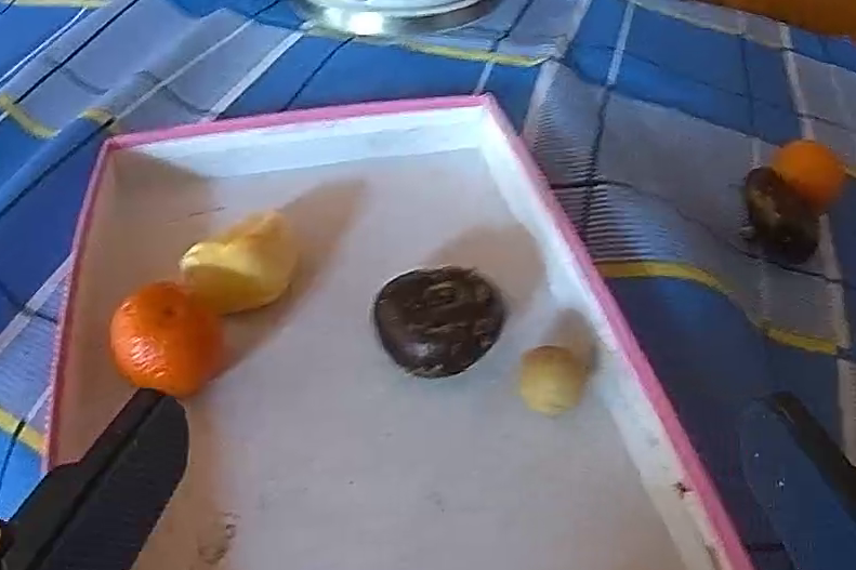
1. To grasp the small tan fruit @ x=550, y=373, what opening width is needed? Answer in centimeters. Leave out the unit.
2.3
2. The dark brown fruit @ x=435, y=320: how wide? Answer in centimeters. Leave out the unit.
4.5
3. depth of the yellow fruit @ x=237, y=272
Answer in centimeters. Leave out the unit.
22.8
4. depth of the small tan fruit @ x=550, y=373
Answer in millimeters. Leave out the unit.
215
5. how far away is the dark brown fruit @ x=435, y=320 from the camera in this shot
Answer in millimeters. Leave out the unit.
219
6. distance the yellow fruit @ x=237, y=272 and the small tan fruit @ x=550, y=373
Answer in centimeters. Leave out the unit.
11.5
